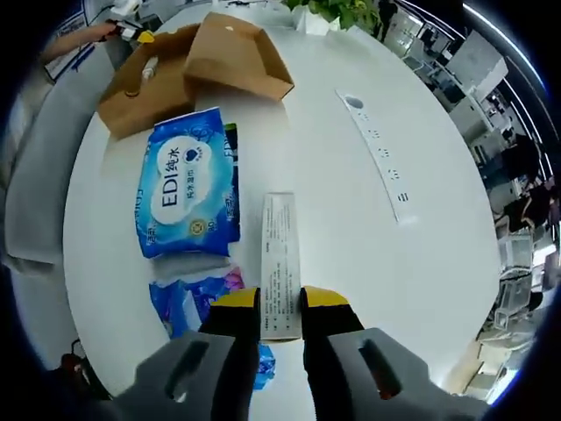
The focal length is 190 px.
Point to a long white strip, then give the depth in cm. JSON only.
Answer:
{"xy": [377, 148], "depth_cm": 27.7}

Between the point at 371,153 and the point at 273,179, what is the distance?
0.174m

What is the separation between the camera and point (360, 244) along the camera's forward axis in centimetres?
21.9

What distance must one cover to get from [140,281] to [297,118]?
321mm

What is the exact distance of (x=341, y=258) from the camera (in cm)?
20.9

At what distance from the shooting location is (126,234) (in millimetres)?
175

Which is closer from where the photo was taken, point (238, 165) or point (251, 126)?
point (238, 165)

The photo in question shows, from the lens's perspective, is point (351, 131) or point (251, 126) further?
point (351, 131)

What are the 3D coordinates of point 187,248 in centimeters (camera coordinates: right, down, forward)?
(-8.9, 3.9, 15.6)

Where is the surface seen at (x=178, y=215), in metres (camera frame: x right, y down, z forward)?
(-0.100, 0.008, 0.160)

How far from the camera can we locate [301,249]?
20.7cm

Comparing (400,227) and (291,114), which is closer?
(400,227)

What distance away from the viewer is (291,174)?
234 mm

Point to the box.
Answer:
(131,102)

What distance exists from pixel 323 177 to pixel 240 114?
0.159 meters

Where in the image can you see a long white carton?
(280, 253)

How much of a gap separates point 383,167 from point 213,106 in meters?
0.296

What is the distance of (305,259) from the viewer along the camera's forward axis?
203 mm

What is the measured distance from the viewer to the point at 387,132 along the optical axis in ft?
0.984

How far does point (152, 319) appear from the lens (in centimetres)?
15.0

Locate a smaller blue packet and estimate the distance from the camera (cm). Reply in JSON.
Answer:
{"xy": [188, 298], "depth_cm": 12.3}
